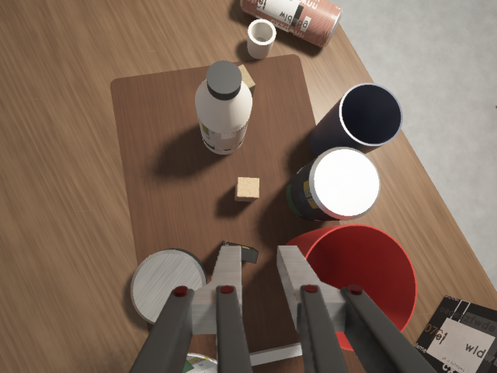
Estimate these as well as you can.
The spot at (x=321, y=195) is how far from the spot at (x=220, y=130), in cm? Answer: ~11.8 centimetres
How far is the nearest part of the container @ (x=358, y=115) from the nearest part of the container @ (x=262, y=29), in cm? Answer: ~12.0 centimetres
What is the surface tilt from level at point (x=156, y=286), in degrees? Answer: ~0°
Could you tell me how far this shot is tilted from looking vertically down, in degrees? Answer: ~9°
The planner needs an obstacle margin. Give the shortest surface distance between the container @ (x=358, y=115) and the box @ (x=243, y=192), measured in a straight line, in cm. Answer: ~9.4 centimetres
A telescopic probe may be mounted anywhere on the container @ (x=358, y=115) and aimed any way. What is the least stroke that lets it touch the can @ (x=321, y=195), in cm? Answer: ~0.9 centimetres
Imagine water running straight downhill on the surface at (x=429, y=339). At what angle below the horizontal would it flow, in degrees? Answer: ~90°
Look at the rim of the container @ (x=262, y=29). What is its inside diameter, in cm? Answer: ~2.9 centimetres
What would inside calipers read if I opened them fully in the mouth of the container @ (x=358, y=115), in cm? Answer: ~6.6 centimetres
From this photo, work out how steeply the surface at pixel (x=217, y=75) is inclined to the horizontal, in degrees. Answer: ~0°
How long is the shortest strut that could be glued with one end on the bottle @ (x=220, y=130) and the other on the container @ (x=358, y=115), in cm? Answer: ~9.1 centimetres
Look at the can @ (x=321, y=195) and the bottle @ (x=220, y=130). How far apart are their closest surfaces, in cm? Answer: ~8.0 centimetres
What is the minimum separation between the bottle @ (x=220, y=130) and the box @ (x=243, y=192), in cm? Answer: ~4.2 centimetres
